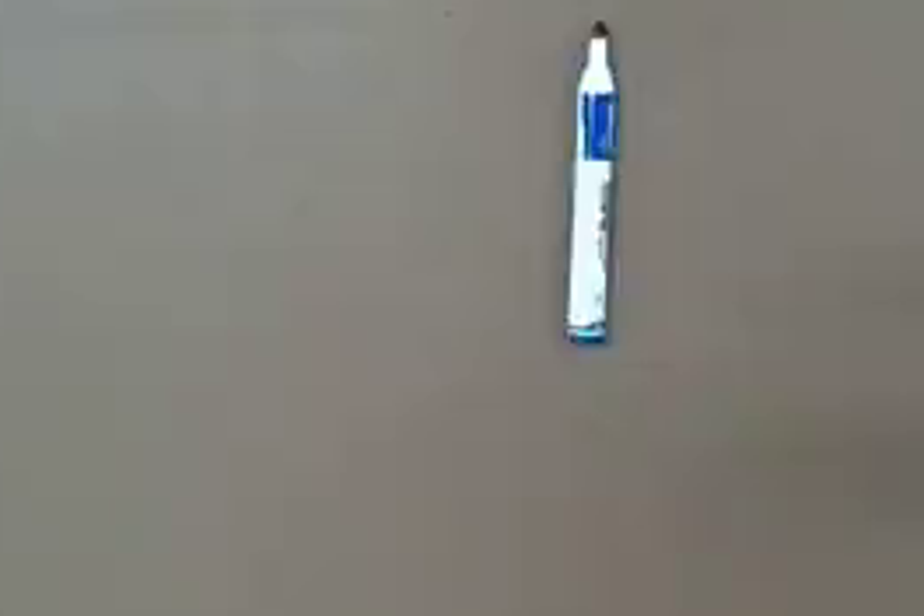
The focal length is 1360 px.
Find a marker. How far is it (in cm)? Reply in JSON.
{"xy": [600, 89], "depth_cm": 57.8}
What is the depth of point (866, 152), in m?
0.583
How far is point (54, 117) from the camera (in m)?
0.591
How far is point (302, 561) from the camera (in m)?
0.611
